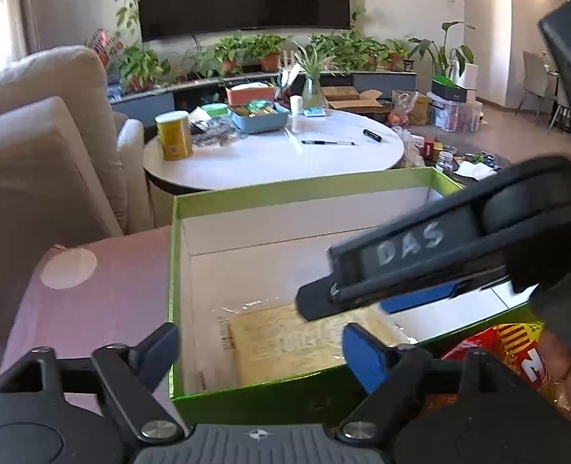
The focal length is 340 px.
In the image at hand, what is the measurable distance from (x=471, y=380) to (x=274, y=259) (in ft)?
0.798

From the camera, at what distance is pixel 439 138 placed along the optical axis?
1186 mm

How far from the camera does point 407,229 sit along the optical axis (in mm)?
124

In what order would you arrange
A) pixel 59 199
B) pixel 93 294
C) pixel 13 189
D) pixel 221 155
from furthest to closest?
pixel 221 155 → pixel 59 199 → pixel 13 189 → pixel 93 294

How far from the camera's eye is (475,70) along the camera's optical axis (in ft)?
8.173

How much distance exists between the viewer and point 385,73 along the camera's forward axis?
7.755 feet

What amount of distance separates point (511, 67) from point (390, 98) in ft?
6.924

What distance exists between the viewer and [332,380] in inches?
5.85

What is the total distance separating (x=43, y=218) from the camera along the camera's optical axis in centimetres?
36.1

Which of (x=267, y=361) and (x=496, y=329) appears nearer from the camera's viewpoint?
(x=496, y=329)

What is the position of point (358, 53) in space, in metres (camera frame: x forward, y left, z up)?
(2.275, -0.559, 1.327)

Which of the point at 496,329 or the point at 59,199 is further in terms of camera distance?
the point at 59,199

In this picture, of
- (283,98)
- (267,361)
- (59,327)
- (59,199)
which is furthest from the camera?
(283,98)

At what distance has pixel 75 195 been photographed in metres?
0.364

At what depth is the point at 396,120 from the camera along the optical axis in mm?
2351

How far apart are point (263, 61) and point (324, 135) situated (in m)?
1.507

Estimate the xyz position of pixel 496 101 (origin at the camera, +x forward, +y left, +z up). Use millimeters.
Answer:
(3369, -2575, 1591)

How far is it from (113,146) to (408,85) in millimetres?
2587

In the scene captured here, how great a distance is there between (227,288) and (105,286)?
0.379 ft

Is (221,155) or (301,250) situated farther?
(221,155)

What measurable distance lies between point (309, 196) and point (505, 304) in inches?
8.07

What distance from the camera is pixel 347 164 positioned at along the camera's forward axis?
2.445ft

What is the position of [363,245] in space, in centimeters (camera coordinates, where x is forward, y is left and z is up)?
(12.5, -2.9, -0.5)
